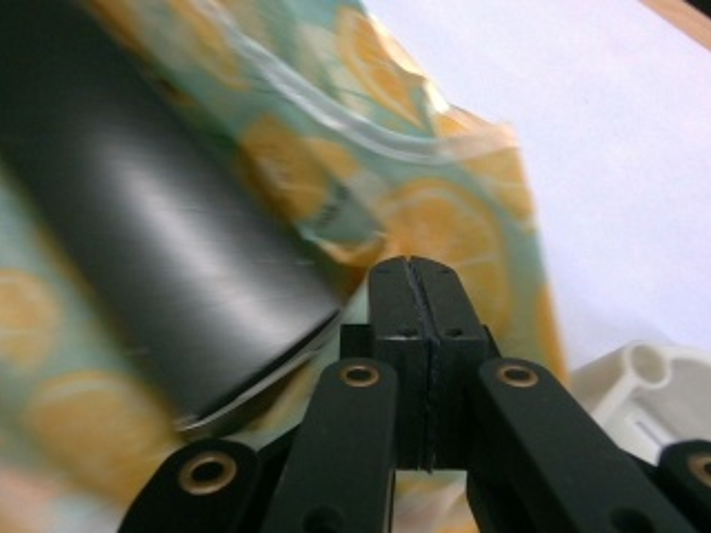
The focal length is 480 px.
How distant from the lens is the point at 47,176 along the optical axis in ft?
0.42

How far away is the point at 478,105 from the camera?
0.804ft

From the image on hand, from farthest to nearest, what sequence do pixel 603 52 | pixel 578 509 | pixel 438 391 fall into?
pixel 603 52 > pixel 438 391 > pixel 578 509

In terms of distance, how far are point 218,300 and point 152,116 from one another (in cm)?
6.2

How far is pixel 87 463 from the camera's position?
0.400ft

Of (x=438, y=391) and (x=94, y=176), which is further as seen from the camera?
(x=94, y=176)

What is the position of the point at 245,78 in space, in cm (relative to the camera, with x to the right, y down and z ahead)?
(-3.5, -5.9, 15.3)

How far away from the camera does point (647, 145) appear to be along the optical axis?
9.94 inches

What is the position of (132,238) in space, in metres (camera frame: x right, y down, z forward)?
(-0.057, -0.007, 0.125)

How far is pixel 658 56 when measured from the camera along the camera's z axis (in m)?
0.29

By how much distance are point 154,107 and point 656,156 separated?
244 millimetres

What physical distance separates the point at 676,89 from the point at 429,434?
298 mm

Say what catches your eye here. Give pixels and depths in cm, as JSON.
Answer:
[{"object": "tray", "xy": [696, 409], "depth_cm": 16.8}]

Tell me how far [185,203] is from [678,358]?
16.1 centimetres

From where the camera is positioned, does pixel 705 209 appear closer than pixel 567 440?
No

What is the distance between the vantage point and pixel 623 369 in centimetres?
15.0

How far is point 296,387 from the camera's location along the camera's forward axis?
0.10 meters

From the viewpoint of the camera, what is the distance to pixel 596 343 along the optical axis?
19.6 centimetres
